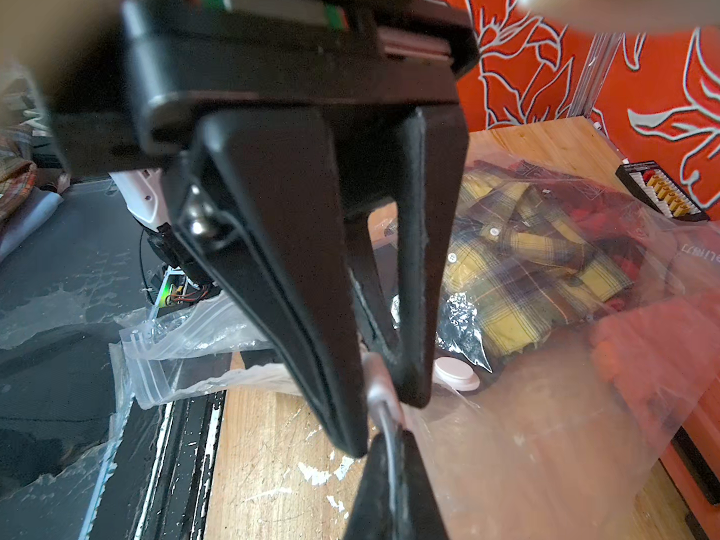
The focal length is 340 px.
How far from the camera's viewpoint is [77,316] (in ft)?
1.885

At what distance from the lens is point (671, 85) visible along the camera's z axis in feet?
1.674

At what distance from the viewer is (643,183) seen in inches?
21.45

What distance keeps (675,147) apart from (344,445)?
73.3cm

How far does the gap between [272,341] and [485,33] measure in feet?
2.420

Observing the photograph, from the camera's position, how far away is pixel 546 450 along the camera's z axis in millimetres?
358

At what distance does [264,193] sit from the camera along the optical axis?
0.067m

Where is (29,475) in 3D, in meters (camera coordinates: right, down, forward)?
(-0.384, 0.225, 0.441)

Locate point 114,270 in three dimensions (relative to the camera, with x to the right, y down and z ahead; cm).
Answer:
(-41.7, 0.0, 62.2)

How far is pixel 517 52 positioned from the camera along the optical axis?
0.647 m

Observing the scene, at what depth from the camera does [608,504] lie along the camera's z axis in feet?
1.058

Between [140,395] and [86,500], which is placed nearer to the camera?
[86,500]

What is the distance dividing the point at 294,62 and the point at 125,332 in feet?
1.922

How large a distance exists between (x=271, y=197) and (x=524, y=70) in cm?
80.5

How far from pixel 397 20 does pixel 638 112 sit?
76.1 centimetres

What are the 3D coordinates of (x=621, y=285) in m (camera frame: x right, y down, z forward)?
(0.347, 0.019, 0.411)

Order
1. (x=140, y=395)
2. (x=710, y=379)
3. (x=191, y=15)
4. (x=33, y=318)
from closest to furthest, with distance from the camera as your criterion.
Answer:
(x=191, y=15)
(x=710, y=379)
(x=140, y=395)
(x=33, y=318)

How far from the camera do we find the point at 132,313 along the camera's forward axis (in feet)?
1.829

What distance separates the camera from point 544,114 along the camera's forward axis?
75.5cm

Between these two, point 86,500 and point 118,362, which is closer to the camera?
point 86,500

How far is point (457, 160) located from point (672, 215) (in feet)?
2.099

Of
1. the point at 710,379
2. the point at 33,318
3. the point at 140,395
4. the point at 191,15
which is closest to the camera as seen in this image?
the point at 191,15
